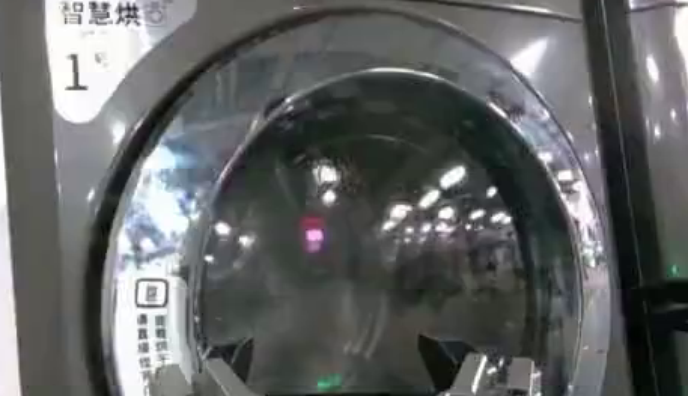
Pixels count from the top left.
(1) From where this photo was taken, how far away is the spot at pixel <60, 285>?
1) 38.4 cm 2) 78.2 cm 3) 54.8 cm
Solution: 1
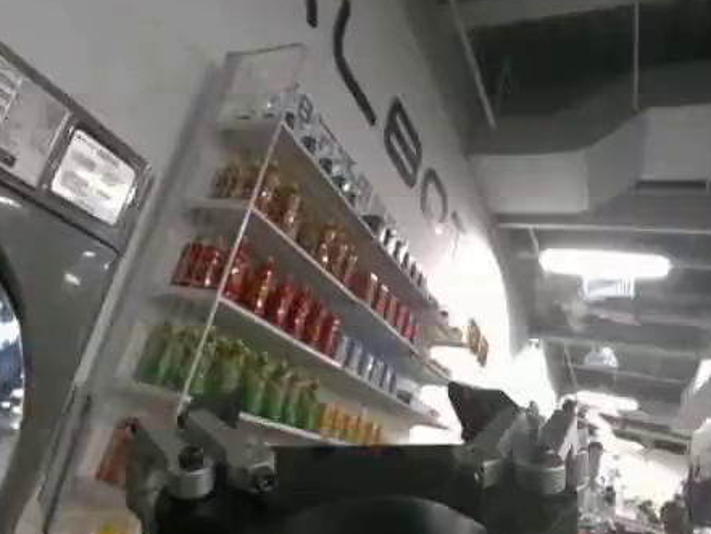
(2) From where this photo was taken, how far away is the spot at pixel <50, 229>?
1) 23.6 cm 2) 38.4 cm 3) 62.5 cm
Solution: 3
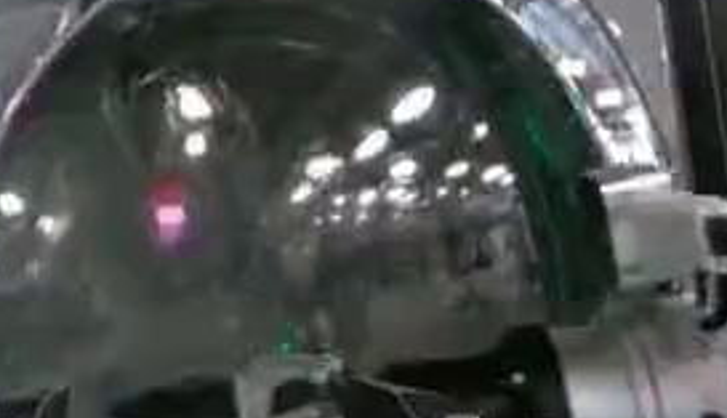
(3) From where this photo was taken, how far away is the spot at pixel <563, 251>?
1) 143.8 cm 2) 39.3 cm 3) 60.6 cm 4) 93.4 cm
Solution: 3
